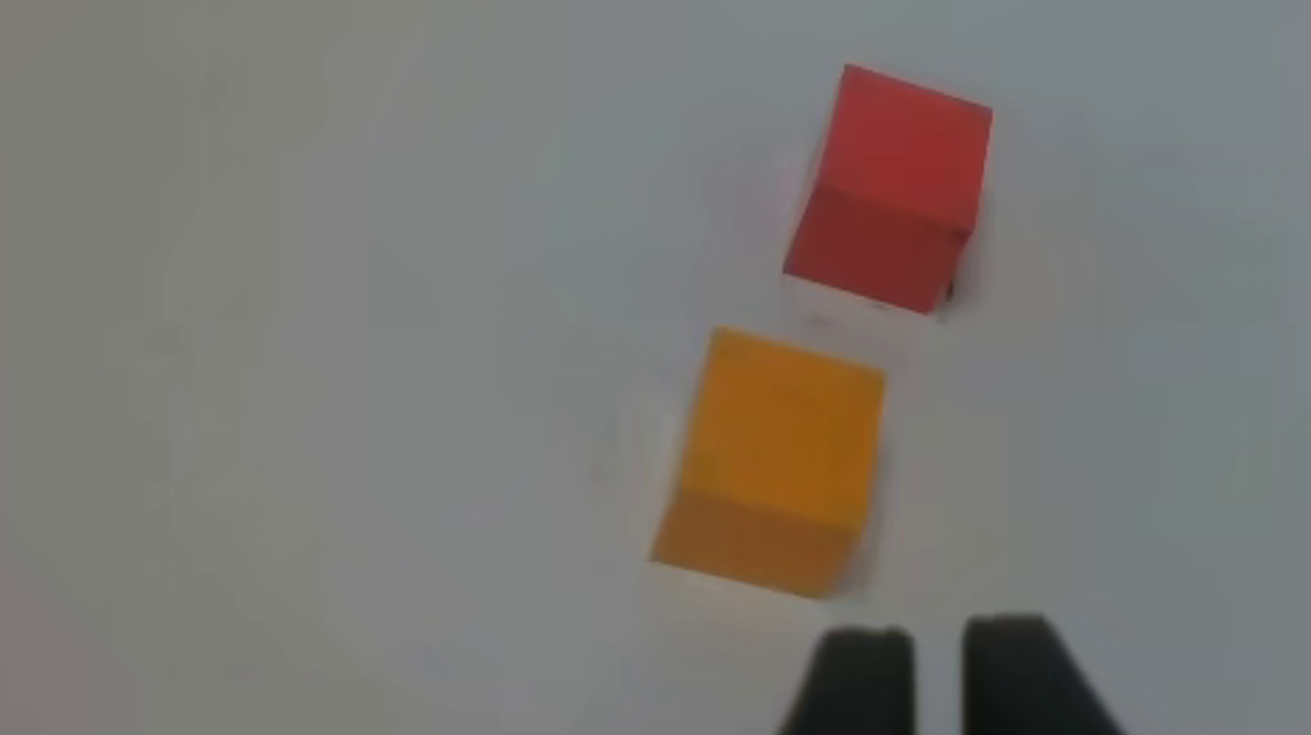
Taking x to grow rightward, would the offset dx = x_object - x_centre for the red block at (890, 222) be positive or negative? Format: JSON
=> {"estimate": "positive"}
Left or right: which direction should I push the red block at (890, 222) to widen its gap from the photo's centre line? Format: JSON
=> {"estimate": "right"}
